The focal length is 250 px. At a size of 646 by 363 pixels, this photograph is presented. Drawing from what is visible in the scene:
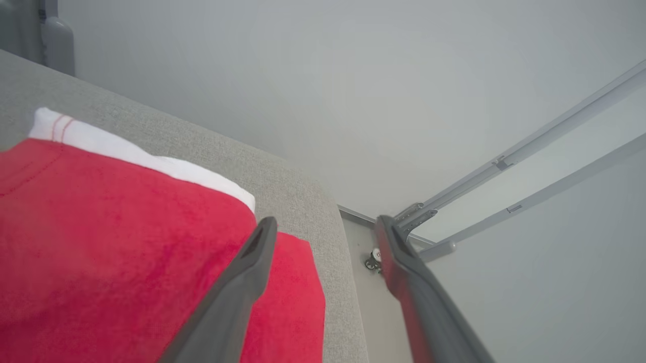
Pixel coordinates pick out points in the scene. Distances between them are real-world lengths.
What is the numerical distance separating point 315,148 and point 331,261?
1.284 feet

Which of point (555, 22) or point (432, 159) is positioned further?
point (432, 159)

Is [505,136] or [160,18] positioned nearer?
[160,18]

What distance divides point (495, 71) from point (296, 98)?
389 mm

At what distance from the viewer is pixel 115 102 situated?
0.768 feet

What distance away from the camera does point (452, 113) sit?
536 mm

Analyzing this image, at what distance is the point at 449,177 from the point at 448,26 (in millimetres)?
379

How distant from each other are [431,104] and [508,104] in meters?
0.164

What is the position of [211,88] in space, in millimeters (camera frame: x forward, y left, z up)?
(501, 225, 230)

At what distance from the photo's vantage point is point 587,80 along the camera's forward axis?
1.525ft

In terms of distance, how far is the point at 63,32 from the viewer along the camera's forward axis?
399 mm

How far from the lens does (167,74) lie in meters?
0.479

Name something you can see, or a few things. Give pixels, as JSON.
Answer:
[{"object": "red garment", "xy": [121, 247]}]

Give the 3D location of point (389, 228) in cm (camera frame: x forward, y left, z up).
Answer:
(9.5, -2.6, -1.0)

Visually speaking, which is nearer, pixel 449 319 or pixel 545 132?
pixel 449 319

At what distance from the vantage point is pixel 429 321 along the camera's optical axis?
0.202 feet

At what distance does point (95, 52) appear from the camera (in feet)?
1.457

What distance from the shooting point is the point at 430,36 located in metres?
0.422
